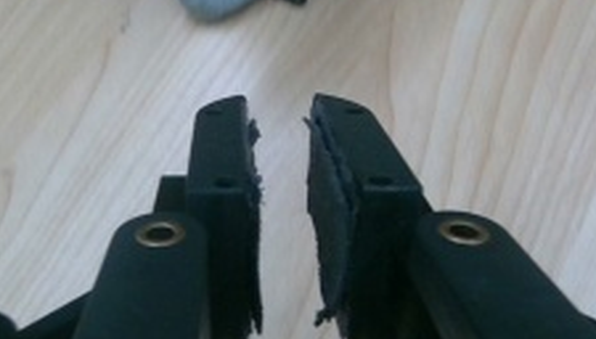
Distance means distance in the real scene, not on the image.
From the point at <451, 59> to the point at <549, 160> it is 4.8 centimetres.
Between the point at <332, 168> and the point at <549, 160>, the lens is nearest to the point at <332, 168>.
The point at <414, 250> lies at roughly 7.9 centimetres from the camera.
From the point at <6, 67> to the point at <414, 250> it is 20.7 centimetres.
The z-distance from the camera to the point at <162, 300> is 6.3 centimetres.
Between the point at <332, 168> and the point at <255, 176>, the distance is 1.2 centimetres.
As for the point at <255, 176> and the point at <451, 59>, the farther away is the point at <451, 59>.
The point at <6, 67> is at a depth of 22.5 centimetres.
